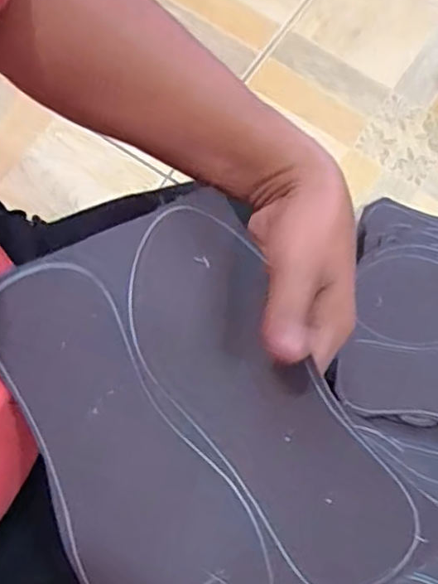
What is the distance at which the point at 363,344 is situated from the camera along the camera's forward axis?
60.6 cm

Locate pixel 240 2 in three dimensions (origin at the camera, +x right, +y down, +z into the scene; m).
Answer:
(0.026, -0.348, 0.820)

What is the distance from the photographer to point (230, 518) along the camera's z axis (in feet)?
1.039

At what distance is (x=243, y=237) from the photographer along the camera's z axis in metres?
0.385

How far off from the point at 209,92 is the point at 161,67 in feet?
0.101

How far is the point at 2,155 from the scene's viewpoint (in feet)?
2.321

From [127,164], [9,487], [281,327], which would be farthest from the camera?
[127,164]

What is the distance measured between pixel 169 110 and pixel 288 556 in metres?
0.264

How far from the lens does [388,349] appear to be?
0.610m

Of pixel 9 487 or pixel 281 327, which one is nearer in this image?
pixel 281 327

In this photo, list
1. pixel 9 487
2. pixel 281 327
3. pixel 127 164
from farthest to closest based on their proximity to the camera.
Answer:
pixel 127 164
pixel 9 487
pixel 281 327

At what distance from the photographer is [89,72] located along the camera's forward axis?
38.1cm

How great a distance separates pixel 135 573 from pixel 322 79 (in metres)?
0.641

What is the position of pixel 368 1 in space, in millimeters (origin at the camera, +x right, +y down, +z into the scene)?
(186, -353, 827)

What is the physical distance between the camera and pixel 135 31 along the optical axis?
37.5 cm

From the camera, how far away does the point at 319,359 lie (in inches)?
13.44

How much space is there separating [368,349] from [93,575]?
0.380 meters

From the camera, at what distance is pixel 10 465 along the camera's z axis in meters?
0.351

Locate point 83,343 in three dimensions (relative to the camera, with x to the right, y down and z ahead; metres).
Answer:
(-0.078, 0.031, 0.345)

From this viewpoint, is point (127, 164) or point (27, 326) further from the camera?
point (127, 164)

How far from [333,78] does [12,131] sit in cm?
38.3

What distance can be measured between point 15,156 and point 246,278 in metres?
0.443

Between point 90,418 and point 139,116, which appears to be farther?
point 139,116
